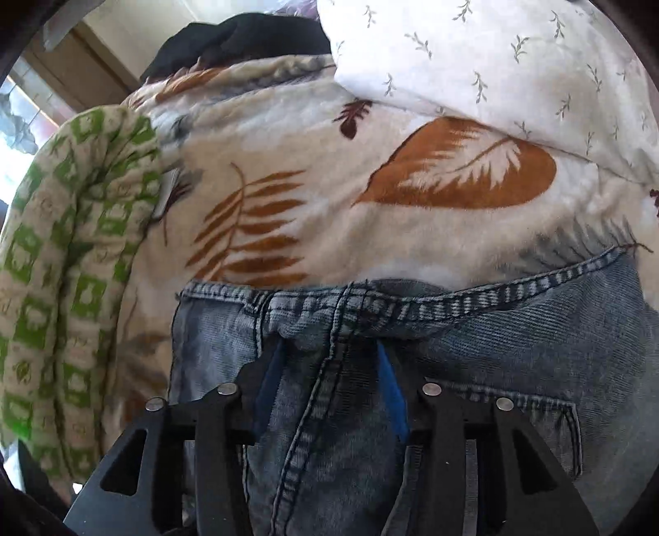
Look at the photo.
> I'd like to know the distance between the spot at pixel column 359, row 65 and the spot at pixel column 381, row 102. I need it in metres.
Around 0.043 m
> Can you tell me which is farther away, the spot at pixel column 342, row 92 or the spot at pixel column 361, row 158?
The spot at pixel column 342, row 92
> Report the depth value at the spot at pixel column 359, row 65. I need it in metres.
Around 0.160 m
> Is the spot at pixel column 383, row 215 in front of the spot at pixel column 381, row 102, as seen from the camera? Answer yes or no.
Yes
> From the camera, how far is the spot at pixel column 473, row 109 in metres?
Around 0.138 m
